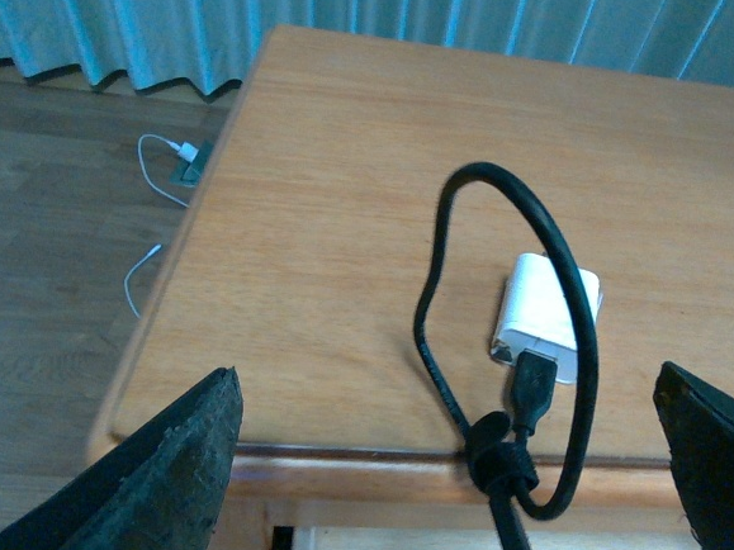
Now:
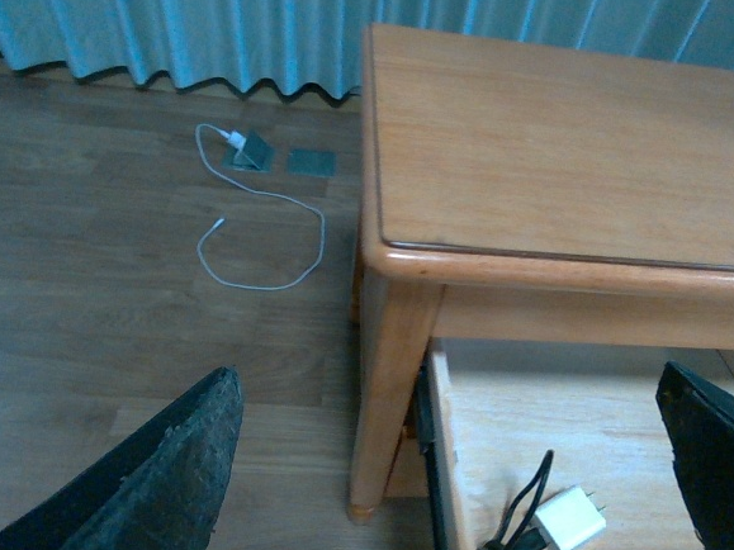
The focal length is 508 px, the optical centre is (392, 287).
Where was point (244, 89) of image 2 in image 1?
[207, 92]
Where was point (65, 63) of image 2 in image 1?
[12, 61]
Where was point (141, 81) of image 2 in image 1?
[95, 82]
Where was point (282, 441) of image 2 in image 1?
hidden
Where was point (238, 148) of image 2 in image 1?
[190, 162]
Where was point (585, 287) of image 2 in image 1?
hidden
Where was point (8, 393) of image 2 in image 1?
out of view
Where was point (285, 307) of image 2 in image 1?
hidden
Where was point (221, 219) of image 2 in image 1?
[158, 246]
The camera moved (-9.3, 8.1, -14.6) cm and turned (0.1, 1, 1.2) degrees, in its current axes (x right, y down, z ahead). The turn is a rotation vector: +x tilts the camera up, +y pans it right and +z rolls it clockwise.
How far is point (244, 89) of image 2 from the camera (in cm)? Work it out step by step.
Same point in image 1: (207, 92)
Lens distortion: small
Corrected for the turn = (207, 92) rotated by (-0.1, -1, -1.2) degrees = (193, 96)
Disparity in x = 193 - 244 = -51 px
Pixels from centre = 193 - 392 = -199 px
Depth = (focal length × move right - pixels from centre × move ahead) / disparity = (508 × (-9.3) - (-199) × (-14.6)) / (-51) = (-4724.4 - 2905.4) / (-51) = -7629.8 / (-51) = 149.6 cm
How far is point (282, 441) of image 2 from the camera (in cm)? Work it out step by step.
Same point in image 1: hidden, so can't triangulate
Estimated depth ≈ 76.1 cm
